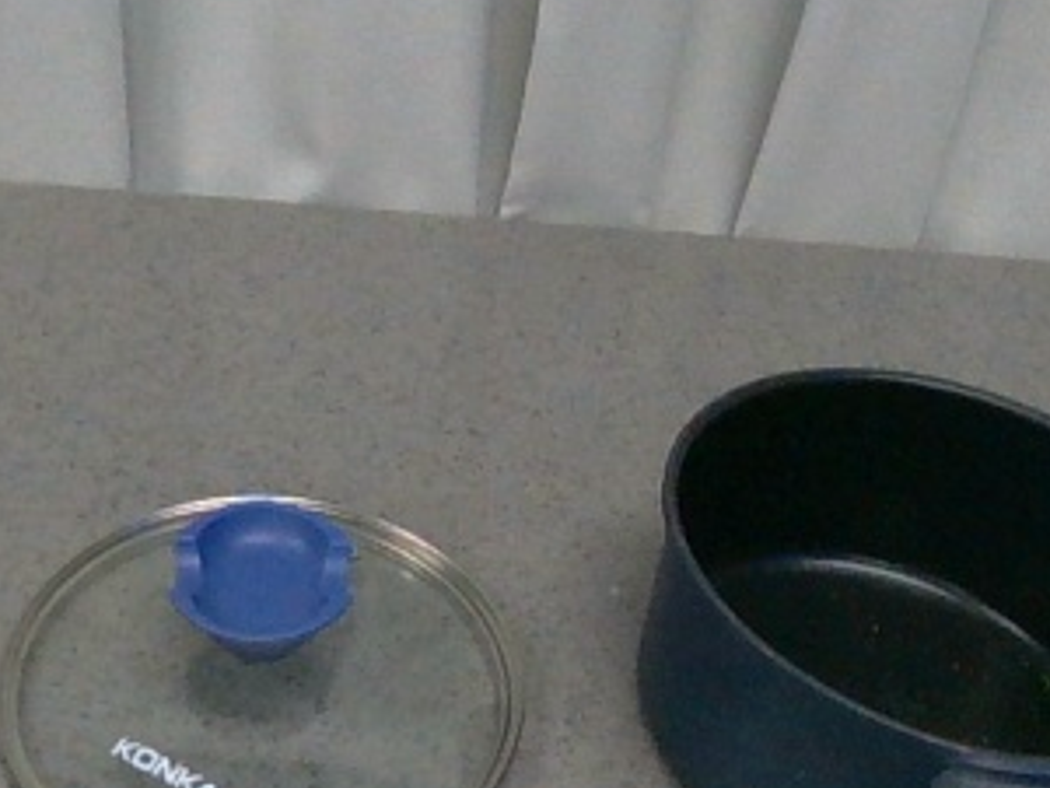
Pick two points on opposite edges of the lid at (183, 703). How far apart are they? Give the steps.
True size ≈ 16.7 cm
Opposite edges: (1, 703), (519, 703)
Apparent size = 519 - 1 = 518 px
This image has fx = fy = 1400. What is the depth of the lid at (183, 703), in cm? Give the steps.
Depth = focal length · true size / apparent size = 1400 · 16.7 / 518 = 45.1 cm
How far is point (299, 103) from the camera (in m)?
0.72
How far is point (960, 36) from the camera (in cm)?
66.8
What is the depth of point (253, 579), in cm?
44.1
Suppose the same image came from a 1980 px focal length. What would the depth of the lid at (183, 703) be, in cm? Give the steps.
Depth = focal length · true size / apparent size = 1980 · 16.7 / 518 = 63.8 cm
